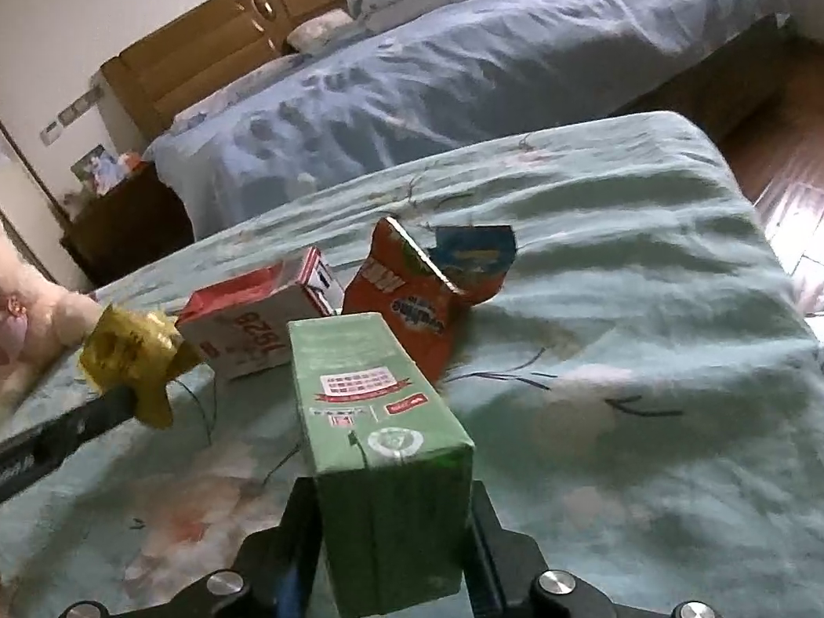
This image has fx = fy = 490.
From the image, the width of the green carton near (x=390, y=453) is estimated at 3.1 cm.
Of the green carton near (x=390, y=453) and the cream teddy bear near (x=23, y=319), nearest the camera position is the green carton.
